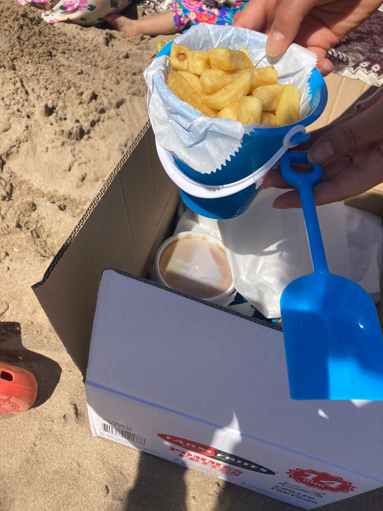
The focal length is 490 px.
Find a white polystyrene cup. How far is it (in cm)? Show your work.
Pixel: (161, 280)
Opposite edges: (161, 245), (233, 297)
Span in the image = sqrt((233 - 161)^2 + (297 - 245)^2) = 89 px
Physical span ≈ 10.1 cm
Depth = focal length * physical span / span in the image = 490 * 10.1 / 89 = 55.6 cm
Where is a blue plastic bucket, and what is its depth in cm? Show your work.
Pixel: (246, 159)
Opposite edges: (195, 211), (324, 81)
Span in the image = sqrt((324 - 195)^2 + (211 - 81)^2) = 183 px
Physical span ≈ 14.3 cm
Depth = focal length * physical span / span in the image = 490 * 14.3 / 183 = 38.3 cm
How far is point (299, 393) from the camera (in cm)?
32.8
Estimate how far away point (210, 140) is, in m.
0.354
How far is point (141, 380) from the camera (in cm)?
38.1
